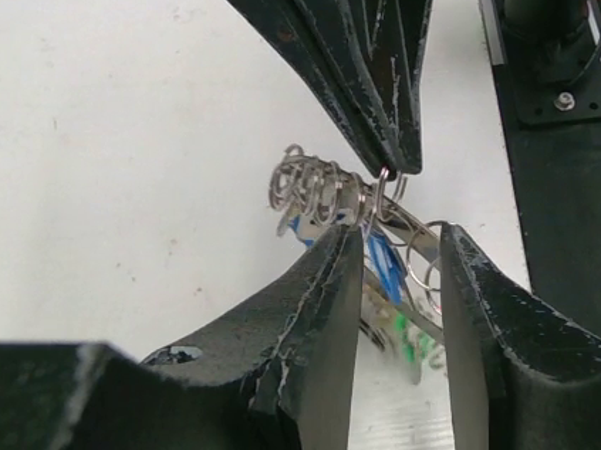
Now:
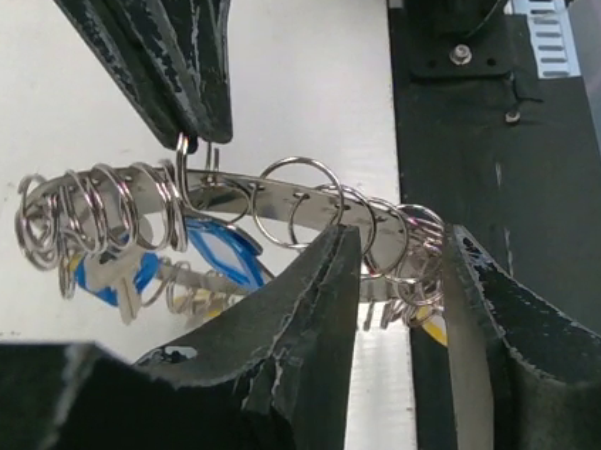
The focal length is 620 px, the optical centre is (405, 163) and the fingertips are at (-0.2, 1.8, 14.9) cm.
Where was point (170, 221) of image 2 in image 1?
[359, 223]
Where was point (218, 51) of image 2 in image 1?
[411, 106]
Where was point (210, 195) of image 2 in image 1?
[389, 217]
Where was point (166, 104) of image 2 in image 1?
[375, 149]
